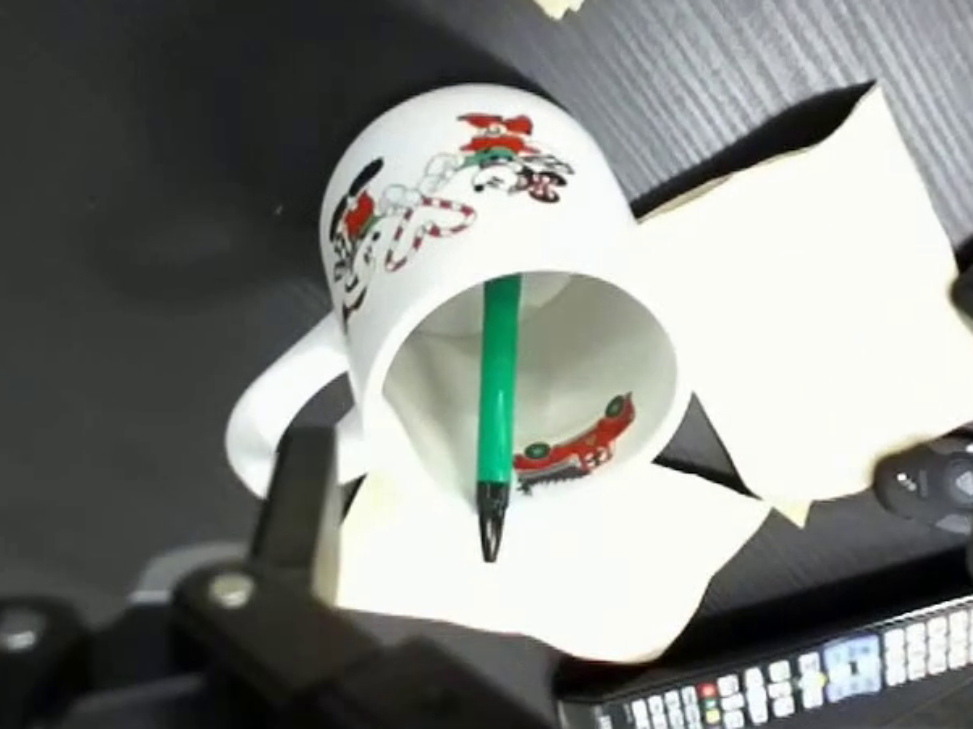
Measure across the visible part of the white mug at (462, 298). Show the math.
Physical span ≈ 12.4 cm
Opposite edges: (454, 494), (471, 84)
Span in the image = √((471 − 454)² + (494 − 84)²) = 410 px
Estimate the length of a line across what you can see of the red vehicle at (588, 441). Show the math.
Physical span ≈ 3.9 cm
Opposite edges: (517, 483), (633, 416)
Span in the image = √((633 − 517)² + (483 − 416)²) = 134 px
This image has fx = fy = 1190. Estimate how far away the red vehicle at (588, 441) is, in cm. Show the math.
Distance from the camera = focal length × physical span / span in the image = 1190 × 3.9 / 134 = 34.6 cm
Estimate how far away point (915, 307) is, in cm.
44.7
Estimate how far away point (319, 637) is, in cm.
10.7
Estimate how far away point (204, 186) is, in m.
0.386
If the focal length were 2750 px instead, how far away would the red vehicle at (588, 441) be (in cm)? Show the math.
Distance from the camera = focal length × physical span / span in the image = 2750 × 3.9 / 134 = 80.0 cm
